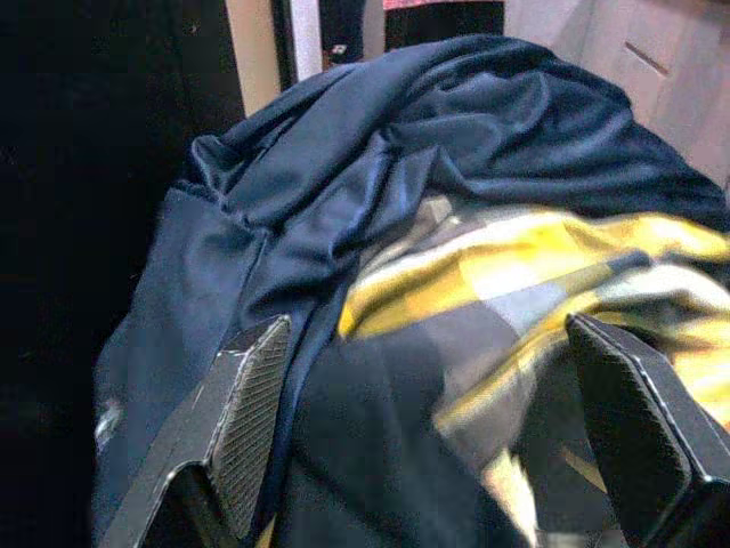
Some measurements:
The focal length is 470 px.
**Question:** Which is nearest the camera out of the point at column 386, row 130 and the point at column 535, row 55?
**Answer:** the point at column 386, row 130

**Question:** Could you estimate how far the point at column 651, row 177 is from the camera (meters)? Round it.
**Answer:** 0.28 metres

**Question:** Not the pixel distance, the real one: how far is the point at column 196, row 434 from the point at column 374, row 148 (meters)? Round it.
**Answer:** 0.20 metres

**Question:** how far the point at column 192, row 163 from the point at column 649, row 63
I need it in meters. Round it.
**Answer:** 1.29 metres

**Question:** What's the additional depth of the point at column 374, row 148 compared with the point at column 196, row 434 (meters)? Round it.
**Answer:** 0.17 metres

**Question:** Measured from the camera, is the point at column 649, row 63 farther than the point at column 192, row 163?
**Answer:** yes

